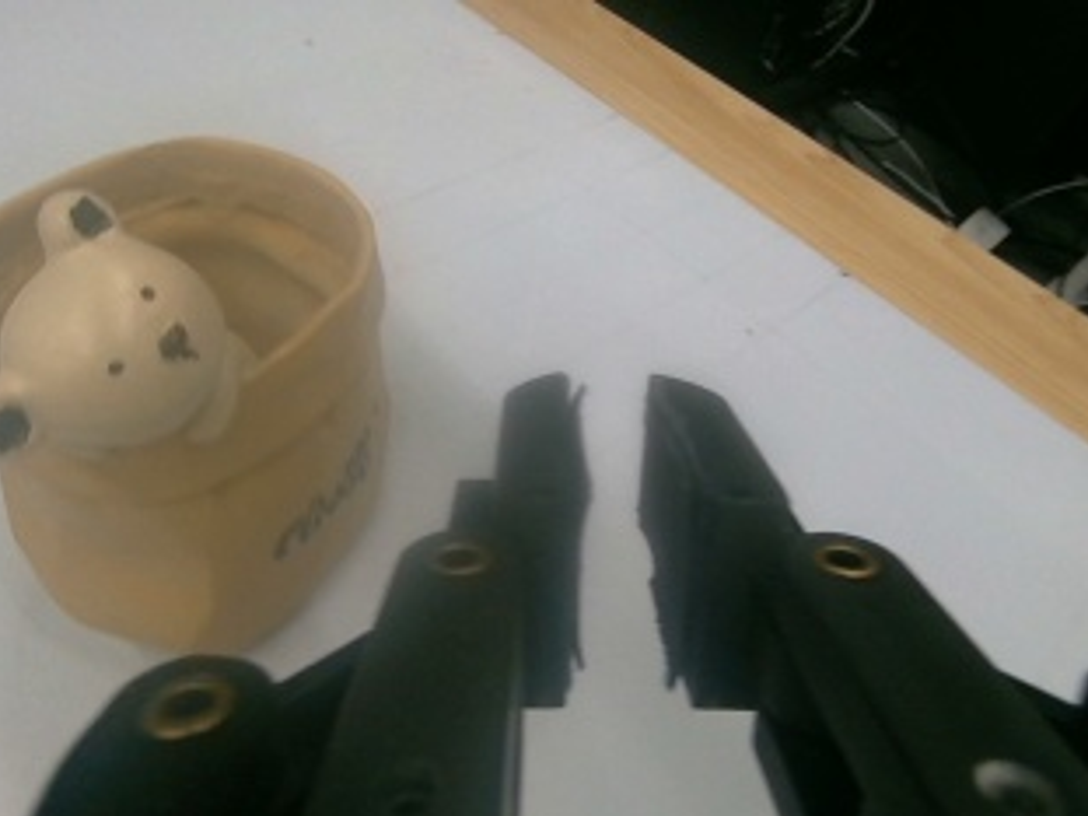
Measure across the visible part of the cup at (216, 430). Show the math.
Real span ≈ 9.9 cm
Opposite edges: (85, 167), (304, 605)
Span in the image = √((304 - 85)² + (605 - 167)²) = 490 px
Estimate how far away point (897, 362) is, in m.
0.258
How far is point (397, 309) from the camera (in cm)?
24.0
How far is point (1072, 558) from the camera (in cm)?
21.9
